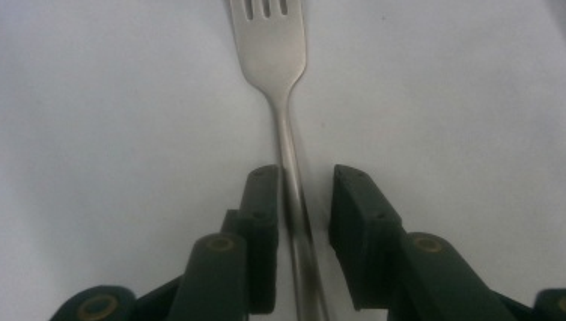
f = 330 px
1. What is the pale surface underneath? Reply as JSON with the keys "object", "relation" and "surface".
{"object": "fork", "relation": "on", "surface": "pale surface"}
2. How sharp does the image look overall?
Slightly soft and grainy
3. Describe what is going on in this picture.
A metal fork lies on a plain, pale surface with its tines pointing toward the top of the picture. Two dark gripper fingers reach in from the bottom, one on either side of the handle.
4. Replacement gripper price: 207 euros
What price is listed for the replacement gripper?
The replacement gripper is listed at 207 euros.
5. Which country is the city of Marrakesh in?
Morocco
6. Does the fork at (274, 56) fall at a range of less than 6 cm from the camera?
nope
